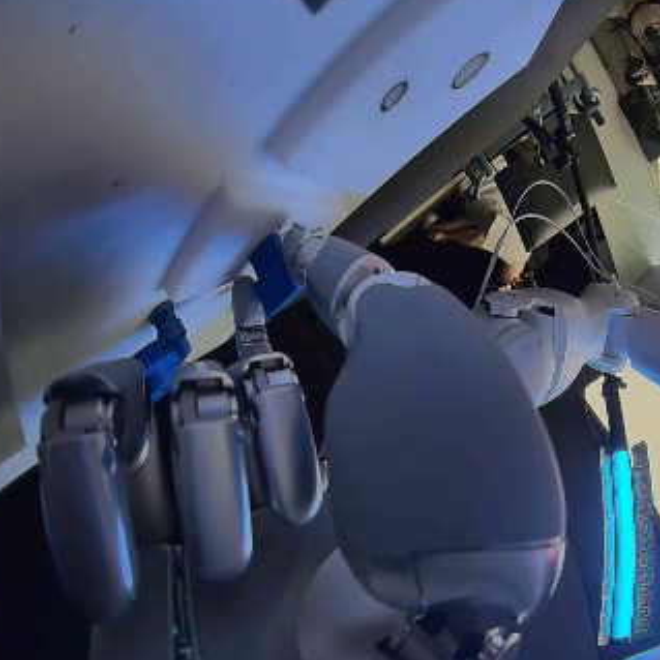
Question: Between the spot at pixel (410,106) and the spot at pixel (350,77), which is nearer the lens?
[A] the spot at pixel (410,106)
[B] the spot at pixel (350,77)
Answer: [B]

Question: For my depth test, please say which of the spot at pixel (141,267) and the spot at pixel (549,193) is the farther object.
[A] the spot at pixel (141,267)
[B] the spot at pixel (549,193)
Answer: [B]

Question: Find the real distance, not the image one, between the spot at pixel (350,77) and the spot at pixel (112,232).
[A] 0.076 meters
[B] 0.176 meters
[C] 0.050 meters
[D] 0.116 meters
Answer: [A]

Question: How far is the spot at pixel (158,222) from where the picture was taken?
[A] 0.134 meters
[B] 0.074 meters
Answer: [B]

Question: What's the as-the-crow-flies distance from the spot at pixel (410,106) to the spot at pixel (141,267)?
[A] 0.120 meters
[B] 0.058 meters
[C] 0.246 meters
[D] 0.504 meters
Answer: [A]

